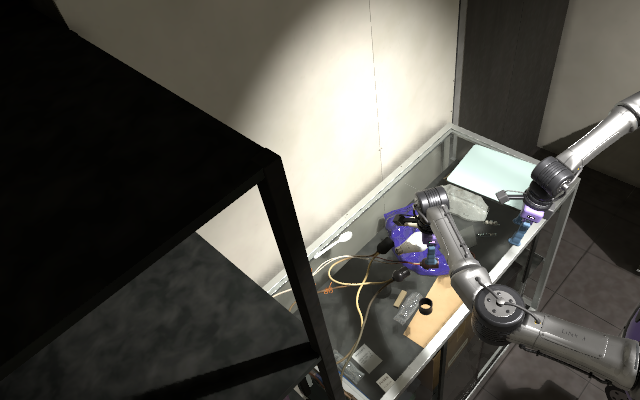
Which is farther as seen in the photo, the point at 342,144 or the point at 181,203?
the point at 342,144

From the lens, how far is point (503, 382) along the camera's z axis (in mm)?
2096

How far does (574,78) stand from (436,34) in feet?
4.428

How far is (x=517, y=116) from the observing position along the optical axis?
254.6 centimetres

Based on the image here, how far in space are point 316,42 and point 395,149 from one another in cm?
61.2

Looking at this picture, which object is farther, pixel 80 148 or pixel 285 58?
pixel 285 58

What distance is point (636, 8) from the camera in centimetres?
216.4

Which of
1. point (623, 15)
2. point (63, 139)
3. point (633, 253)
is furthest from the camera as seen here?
point (633, 253)

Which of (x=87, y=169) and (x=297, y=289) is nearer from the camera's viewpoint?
(x=87, y=169)

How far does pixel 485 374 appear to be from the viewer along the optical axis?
79.11 inches

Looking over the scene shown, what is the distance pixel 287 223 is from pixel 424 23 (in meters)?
1.145

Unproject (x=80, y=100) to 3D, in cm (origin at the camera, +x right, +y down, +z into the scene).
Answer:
(-30.8, -12.8, 64.7)

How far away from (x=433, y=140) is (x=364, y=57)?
0.560 metres

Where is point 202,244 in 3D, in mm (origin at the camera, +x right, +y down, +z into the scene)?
(-236, 89, 1010)

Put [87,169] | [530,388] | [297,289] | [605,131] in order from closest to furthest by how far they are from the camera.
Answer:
[87,169], [297,289], [605,131], [530,388]

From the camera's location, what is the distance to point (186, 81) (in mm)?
1012

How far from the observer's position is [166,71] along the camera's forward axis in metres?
0.970

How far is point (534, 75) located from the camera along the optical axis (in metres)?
2.458

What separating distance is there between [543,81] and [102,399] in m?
2.499

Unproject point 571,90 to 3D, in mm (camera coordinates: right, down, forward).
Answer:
(1307, -569, 2617)

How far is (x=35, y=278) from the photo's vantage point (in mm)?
452

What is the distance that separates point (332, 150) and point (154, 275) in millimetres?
680

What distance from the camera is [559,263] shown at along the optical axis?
2.439 meters
